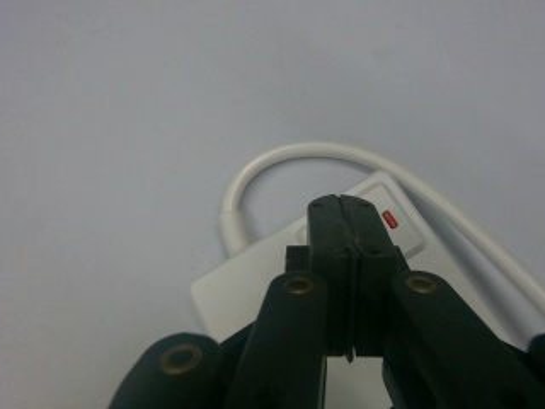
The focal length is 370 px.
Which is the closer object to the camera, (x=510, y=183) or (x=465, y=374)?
(x=465, y=374)

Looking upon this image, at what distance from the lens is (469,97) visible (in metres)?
0.163

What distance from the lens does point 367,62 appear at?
0.177m

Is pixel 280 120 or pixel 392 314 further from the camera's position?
pixel 280 120

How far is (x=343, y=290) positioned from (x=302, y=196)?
0.088 meters

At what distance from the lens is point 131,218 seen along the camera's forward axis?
173 millimetres

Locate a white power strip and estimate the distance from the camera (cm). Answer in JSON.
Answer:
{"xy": [247, 290], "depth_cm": 13.1}

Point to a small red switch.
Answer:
(389, 220)

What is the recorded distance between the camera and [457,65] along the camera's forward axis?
169 millimetres

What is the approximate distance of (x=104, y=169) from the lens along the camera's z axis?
0.600 ft

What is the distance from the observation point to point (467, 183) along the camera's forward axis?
0.152 metres

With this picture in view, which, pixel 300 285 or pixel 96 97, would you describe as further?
pixel 96 97

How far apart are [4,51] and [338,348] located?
0.240 m

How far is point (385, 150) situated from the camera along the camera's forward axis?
0.533ft

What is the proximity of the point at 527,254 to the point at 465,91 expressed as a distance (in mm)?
78

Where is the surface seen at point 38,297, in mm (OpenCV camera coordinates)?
(-101, 40, 169)

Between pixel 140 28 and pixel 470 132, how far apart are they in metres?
0.178

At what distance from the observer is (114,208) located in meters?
0.176

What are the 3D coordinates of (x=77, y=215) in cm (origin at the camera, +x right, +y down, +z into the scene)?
(-8.9, 0.5, 17.8)
